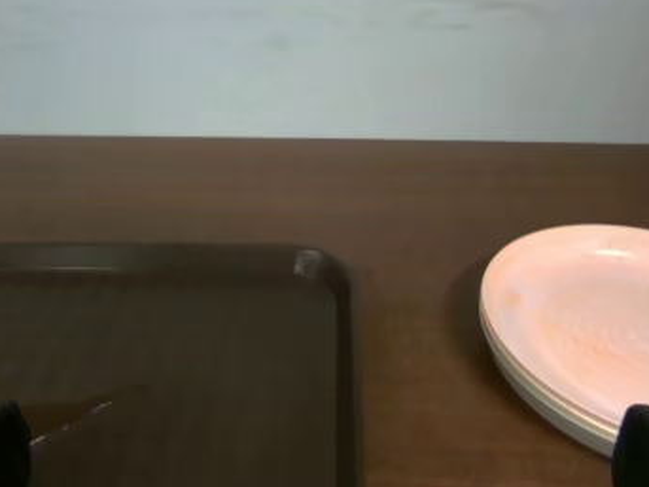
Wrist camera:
[request] how far is the brown tray located at [59, 342] away from the gripper tips
No need to be exact. Don't use digits.
[reply] three hundred ten millimetres
